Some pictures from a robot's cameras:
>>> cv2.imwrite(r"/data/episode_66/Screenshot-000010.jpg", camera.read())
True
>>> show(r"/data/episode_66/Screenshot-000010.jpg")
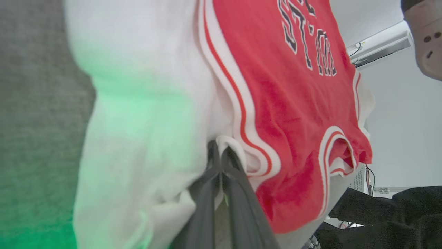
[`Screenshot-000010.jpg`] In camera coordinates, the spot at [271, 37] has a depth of 14.0 centimeters.
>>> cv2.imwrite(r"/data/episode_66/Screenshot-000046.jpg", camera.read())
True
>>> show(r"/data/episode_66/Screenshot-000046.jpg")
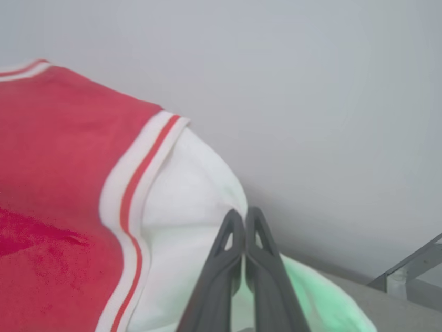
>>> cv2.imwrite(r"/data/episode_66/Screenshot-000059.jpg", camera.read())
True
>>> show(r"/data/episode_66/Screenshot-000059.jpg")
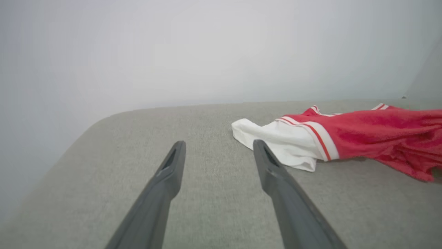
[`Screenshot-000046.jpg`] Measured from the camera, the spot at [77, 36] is 30.5 centimeters away.
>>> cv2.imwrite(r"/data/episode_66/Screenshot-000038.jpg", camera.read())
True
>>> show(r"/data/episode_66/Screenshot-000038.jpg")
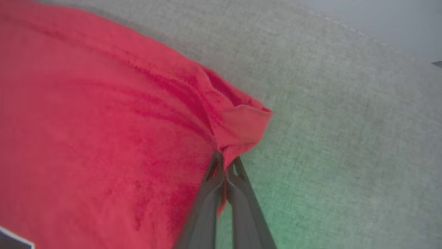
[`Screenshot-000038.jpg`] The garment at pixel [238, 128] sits 10.3 centimeters from the camera.
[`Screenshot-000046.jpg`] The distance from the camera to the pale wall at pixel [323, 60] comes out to 24.5 centimeters.
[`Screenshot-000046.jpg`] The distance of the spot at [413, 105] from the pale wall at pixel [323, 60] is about 10.3 centimeters.
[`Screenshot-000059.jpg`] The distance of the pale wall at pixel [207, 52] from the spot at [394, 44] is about 57.6 centimeters.
